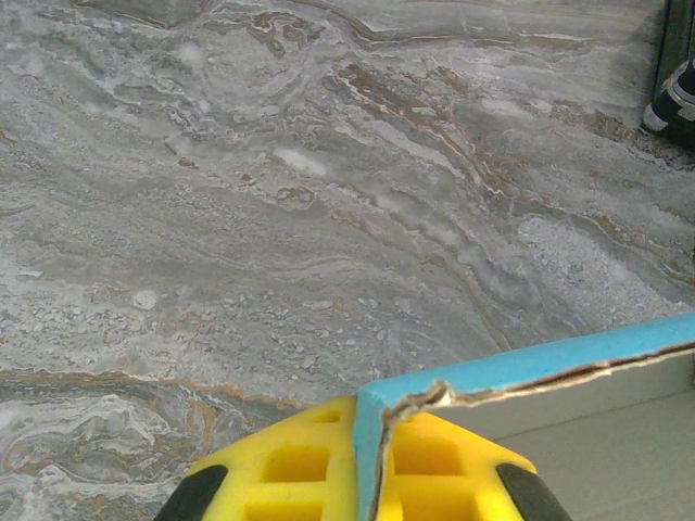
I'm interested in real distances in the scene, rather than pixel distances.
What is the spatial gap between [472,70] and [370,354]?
0.765ft

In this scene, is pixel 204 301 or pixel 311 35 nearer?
pixel 204 301

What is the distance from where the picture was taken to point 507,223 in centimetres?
25.6

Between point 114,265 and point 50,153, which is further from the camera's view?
point 50,153

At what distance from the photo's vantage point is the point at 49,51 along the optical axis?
0.853ft

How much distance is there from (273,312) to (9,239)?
13.2 centimetres

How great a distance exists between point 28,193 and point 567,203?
30.8 centimetres

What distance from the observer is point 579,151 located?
11.63 inches

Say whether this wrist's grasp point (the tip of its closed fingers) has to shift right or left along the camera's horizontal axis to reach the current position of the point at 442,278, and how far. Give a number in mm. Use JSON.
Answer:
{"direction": "right", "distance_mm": 47}

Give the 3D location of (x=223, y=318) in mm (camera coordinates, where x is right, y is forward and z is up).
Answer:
(-62, 203, -27)

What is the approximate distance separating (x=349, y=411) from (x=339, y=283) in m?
0.141

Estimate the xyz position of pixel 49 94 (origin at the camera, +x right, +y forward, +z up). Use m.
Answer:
(-0.177, 0.245, 0.097)

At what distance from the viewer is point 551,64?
336 millimetres

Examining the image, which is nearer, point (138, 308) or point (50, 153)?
point (138, 308)

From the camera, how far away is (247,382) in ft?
0.628

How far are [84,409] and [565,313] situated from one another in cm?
23.9

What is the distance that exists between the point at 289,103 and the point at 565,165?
18.9cm

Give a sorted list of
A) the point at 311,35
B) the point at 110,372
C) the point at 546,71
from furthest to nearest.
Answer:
the point at 546,71 → the point at 311,35 → the point at 110,372

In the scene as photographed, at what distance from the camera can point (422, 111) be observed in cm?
28.9

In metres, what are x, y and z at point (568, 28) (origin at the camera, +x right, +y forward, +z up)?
(0.186, 0.363, 0.201)

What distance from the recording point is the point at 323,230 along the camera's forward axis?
23.3 centimetres

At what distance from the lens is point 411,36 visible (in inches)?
12.74

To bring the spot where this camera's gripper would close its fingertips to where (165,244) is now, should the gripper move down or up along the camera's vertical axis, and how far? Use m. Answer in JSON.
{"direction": "up", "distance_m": 0.043}

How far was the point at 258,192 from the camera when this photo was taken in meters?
0.238

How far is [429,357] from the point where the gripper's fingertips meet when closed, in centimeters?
12.4

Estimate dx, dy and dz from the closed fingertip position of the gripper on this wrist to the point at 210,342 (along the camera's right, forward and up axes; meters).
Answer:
(-0.067, 0.104, -0.003)

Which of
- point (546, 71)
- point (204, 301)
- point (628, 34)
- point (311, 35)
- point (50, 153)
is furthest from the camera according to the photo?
point (628, 34)
